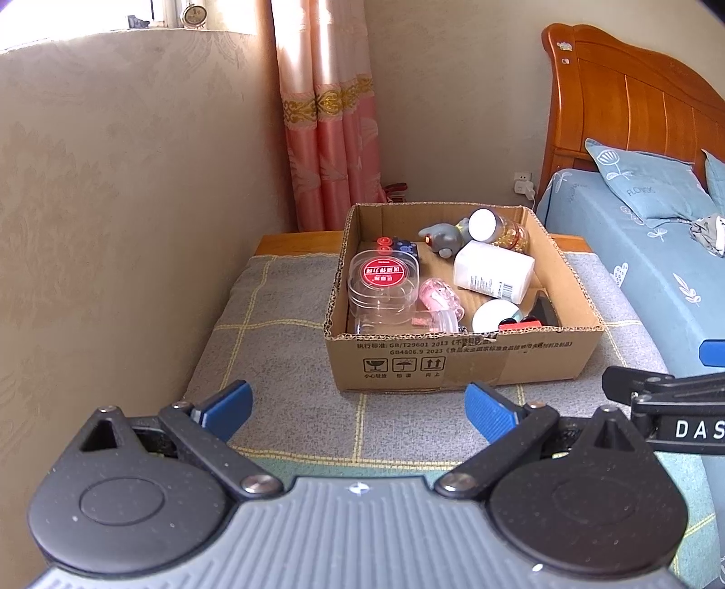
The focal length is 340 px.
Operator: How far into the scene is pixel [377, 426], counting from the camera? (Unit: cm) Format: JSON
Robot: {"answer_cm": 28.4}
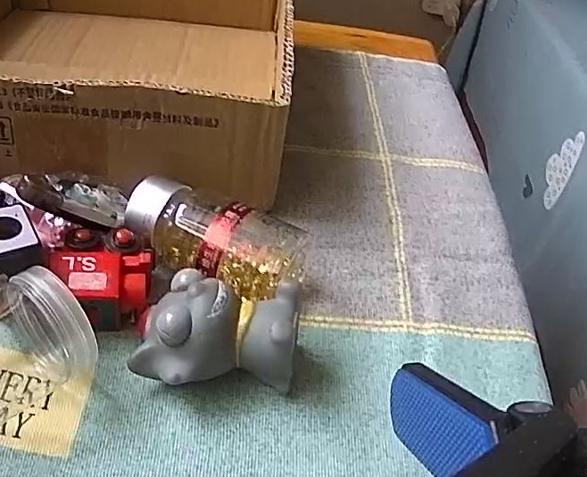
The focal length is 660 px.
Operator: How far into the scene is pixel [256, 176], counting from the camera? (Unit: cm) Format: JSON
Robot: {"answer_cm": 37.3}
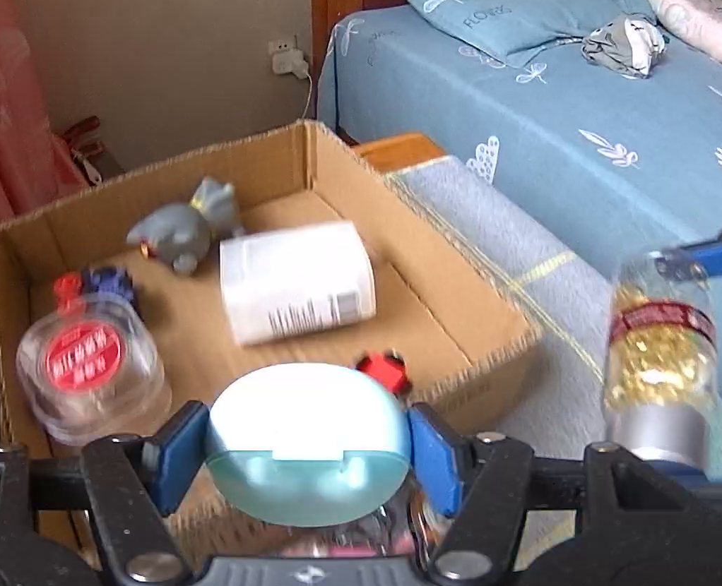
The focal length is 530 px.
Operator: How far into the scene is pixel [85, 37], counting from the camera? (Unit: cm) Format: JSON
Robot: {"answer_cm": 99.3}
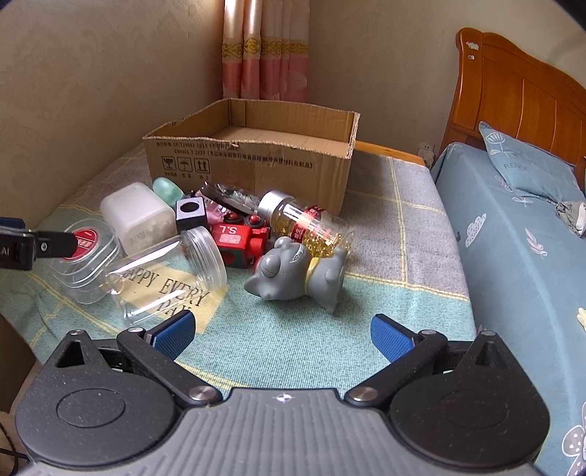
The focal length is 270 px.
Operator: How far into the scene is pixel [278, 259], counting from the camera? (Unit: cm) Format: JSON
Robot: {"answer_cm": 20.1}
